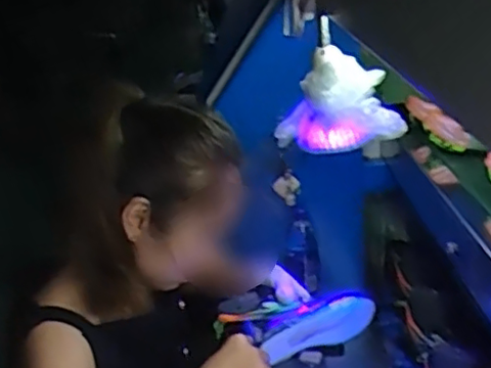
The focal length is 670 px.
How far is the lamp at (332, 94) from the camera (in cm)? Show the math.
Endpoints: (300, 81), (405, 133)
Physical span ≈ 14.7 cm
Span in the image = √((405 - 300)² + (133 - 81)²) = 117 px
Distance = focal length × physical span / span in the image = 670 × 14.7 / 117 = 84.2 cm
